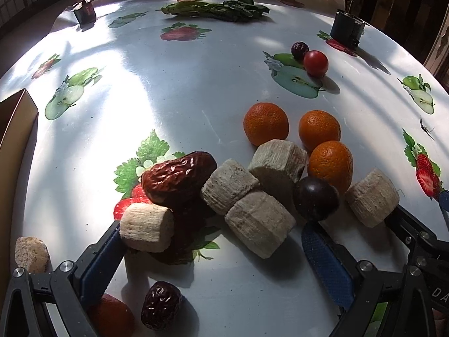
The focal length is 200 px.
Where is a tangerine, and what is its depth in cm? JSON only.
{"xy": [266, 122], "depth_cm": 12.4}
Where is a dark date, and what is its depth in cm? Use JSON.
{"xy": [163, 300], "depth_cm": 7.5}
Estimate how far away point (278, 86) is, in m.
0.18
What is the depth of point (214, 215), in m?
0.12
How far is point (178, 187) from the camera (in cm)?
10.1
